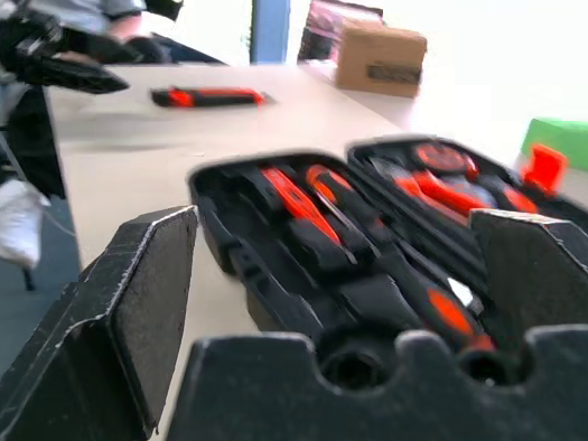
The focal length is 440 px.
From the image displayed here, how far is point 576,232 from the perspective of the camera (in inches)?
2.84

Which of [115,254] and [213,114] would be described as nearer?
[115,254]

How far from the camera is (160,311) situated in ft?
0.244

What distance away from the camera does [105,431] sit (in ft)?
0.210

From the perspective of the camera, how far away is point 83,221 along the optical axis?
0.307 meters

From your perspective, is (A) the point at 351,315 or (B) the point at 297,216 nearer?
(A) the point at 351,315

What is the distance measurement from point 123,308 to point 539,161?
42.3cm

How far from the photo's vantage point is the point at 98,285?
0.064 metres

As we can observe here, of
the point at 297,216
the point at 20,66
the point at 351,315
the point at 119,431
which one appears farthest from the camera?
the point at 20,66

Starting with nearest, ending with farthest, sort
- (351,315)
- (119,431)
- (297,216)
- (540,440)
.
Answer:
(540,440), (119,431), (351,315), (297,216)

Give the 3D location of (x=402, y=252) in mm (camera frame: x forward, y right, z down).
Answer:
(291, 72, 21)

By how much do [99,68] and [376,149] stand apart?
0.951 ft

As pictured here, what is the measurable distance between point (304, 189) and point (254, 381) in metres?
0.306

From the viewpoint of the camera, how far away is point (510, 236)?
0.084m

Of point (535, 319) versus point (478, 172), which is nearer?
point (535, 319)

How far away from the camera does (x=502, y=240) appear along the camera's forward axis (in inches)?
3.47

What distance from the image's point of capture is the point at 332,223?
0.308 meters

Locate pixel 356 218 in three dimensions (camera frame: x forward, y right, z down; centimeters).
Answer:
(31.5, 4.5, -0.1)

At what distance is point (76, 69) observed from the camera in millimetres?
434

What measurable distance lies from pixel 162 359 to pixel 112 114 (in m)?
0.450

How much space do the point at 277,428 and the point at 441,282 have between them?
0.241 m

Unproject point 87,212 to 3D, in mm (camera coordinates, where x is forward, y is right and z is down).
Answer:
(317, -147, -6)
